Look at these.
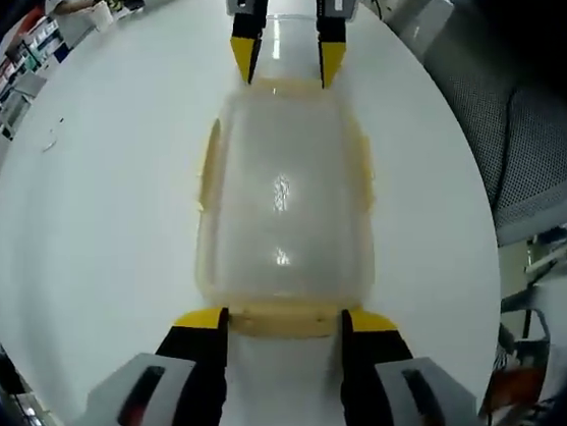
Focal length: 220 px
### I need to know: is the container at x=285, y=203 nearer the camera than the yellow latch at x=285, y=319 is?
Nope

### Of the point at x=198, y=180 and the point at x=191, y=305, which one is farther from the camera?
The point at x=198, y=180

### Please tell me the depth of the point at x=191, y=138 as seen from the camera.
Around 16.3 cm

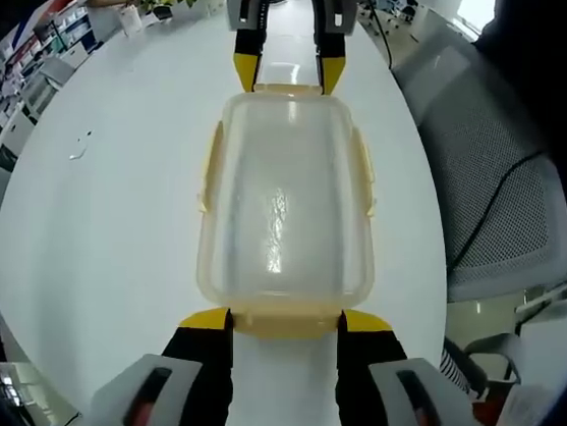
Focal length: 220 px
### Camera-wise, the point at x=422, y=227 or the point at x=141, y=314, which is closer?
The point at x=141, y=314

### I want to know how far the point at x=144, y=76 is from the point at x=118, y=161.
Around 24.5 cm

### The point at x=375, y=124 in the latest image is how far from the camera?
Around 26.9 cm

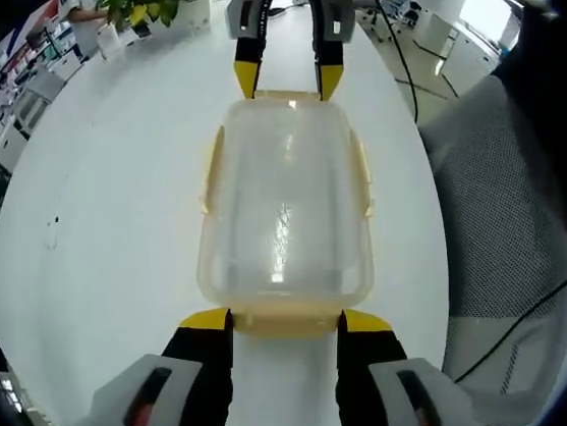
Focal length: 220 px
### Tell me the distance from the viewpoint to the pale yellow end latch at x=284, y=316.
Around 10.8 cm

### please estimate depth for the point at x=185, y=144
Around 25.6 cm

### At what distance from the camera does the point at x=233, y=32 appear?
Around 12.3 cm

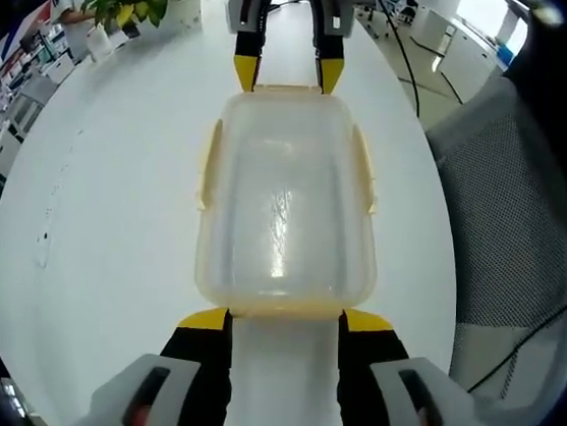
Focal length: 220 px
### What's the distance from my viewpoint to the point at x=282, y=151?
Around 20.5 cm

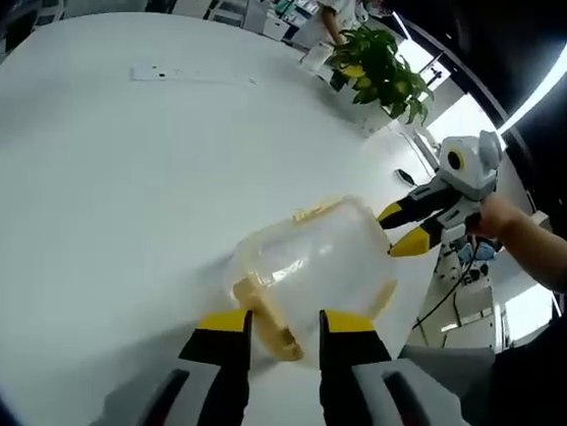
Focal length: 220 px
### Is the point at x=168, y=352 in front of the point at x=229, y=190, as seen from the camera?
Yep

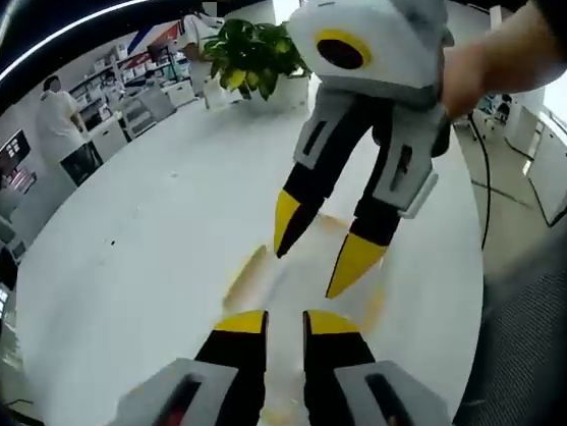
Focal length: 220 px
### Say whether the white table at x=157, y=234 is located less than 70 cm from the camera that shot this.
Yep

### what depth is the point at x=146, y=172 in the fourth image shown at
Around 22.2 cm

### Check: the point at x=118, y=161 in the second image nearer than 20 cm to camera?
Nope

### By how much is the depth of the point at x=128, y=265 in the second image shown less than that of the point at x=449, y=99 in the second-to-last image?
347.2 cm

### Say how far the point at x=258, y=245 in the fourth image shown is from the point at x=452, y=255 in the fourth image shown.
Around 22.2 cm

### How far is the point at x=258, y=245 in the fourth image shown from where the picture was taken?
Around 17.0 cm

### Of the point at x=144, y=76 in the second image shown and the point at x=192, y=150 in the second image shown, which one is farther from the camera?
The point at x=144, y=76 in the second image shown

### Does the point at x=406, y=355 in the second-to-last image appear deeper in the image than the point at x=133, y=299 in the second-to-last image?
Yep

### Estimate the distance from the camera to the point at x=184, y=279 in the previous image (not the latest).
Around 16.8 cm

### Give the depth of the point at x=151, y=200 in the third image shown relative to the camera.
Around 22.7 cm

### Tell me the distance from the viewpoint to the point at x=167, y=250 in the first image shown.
Around 13.6 cm

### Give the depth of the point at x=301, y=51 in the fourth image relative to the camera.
Around 32.1 cm

